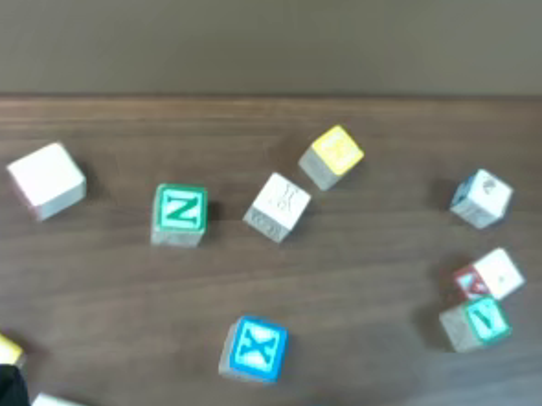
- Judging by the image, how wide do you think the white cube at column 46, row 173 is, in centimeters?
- Looks like 3.3 cm.
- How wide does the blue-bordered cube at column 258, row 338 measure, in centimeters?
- Looks like 3.4 cm.
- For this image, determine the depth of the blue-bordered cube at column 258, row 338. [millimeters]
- Estimated at 351 mm.
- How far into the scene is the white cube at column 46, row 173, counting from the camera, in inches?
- About 13.7 in.
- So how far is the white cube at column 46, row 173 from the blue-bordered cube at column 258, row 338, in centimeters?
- I'd say 15.7 cm.
